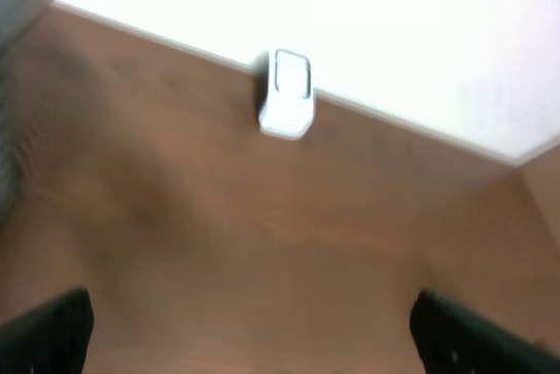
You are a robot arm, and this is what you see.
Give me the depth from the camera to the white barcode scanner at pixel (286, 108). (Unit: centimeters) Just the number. 56.3
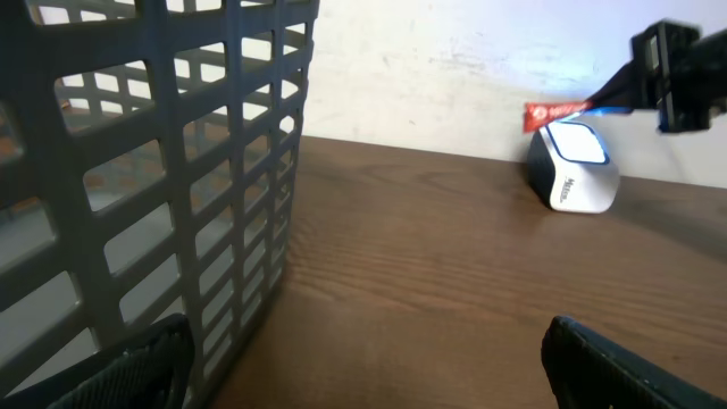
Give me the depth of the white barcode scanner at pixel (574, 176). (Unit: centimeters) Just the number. 45.4
